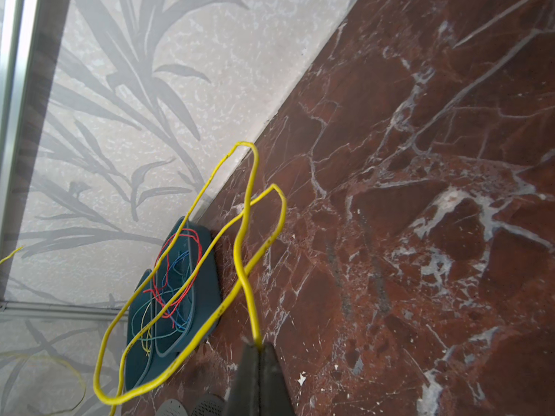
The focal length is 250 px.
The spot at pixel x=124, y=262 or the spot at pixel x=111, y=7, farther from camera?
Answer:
spot at pixel x=124, y=262
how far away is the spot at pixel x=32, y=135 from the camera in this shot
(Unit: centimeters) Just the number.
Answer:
42.4
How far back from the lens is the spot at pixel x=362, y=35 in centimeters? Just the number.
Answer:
37.9
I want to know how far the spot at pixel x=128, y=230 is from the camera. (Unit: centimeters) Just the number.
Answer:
64.0
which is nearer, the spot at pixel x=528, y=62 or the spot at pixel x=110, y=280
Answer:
spot at pixel x=528, y=62
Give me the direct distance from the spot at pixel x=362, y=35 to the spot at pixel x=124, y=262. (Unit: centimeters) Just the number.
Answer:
78.3
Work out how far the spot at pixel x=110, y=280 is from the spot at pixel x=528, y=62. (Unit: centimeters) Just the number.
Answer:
96.9
